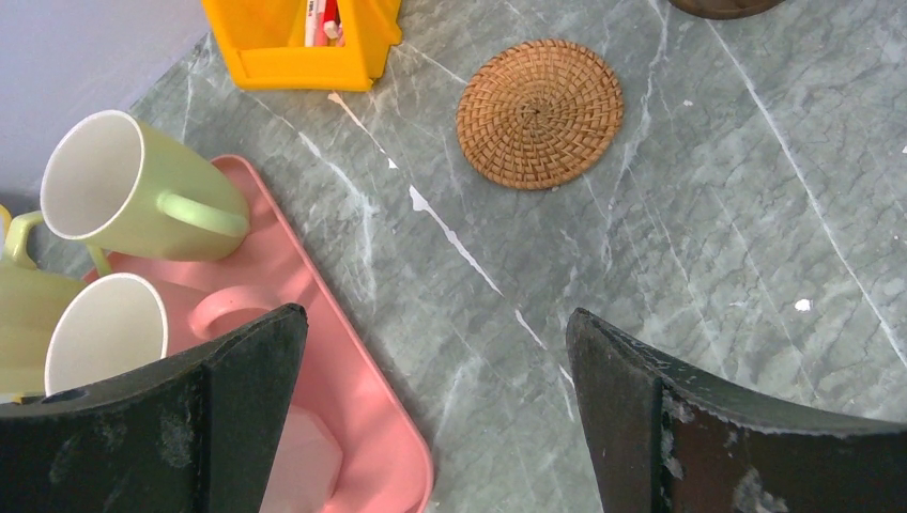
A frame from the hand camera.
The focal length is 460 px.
Is the woven-textured disc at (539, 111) more than 20 cm wide? Yes or no?
No.
Consider the woven-textured disc. Is the yellow bin at (256, 27) to its right or its left in the image?
left
Horizontally, relative to the pink tray at (341, 390), is the woven-textured disc left or right in the picture?
right
With the woven-textured disc as the reference, is the yellow bin at (256, 27) down or up on screen?
up
Considering only the image's vertical axis, to reach the pink tray at (341, 390), which way does the yellow bin at (256, 27) need to move?
down
